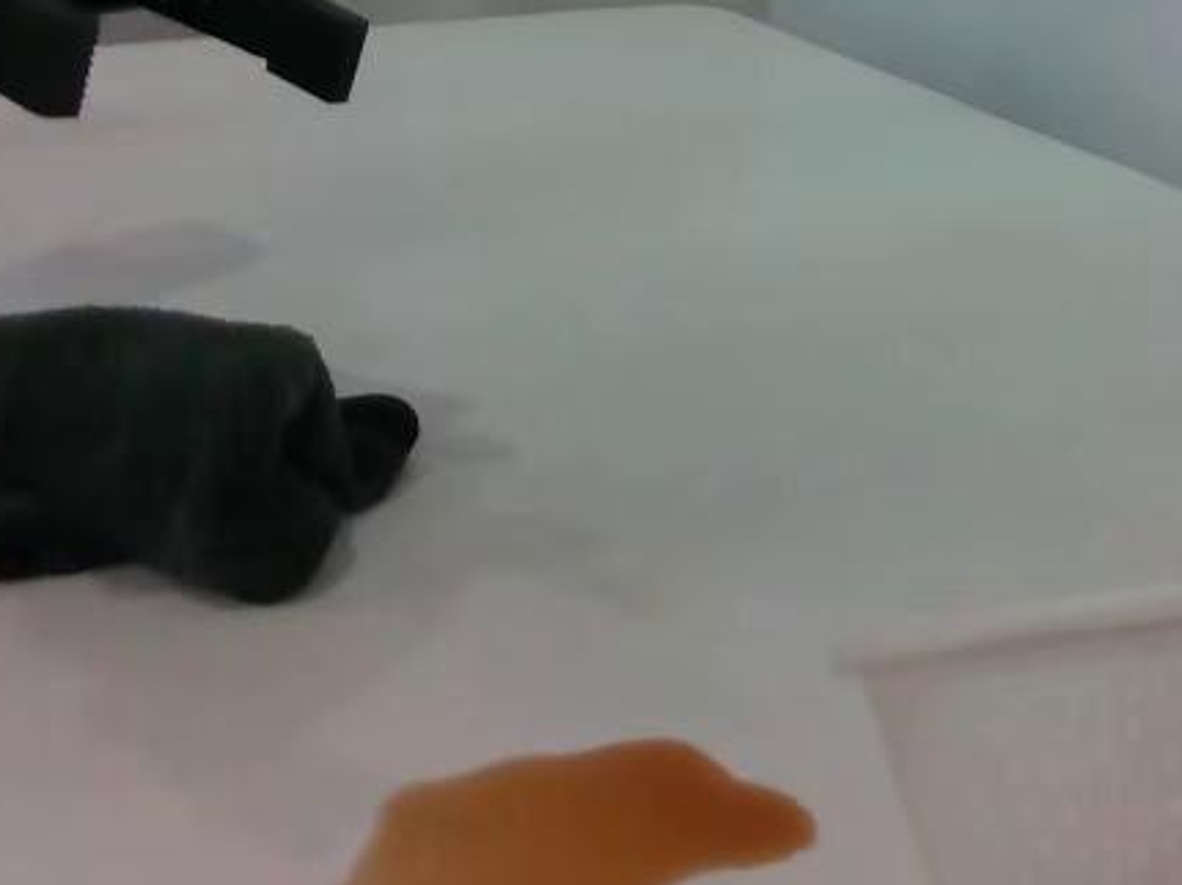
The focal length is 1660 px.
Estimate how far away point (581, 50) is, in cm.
74.9
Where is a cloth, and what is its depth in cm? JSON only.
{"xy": [136, 468], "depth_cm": 32.9}
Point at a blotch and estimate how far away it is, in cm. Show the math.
Location: (581, 817)
Endpoints: (377, 816), (812, 816)
Span in the image = 812 - 377 = 435 px
True span ~ 7.0 cm
Distance = focal length * true span / span in the image = 1660 * 7.0 / 435 = 26.7 cm
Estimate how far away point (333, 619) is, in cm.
32.2
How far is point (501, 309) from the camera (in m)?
0.470
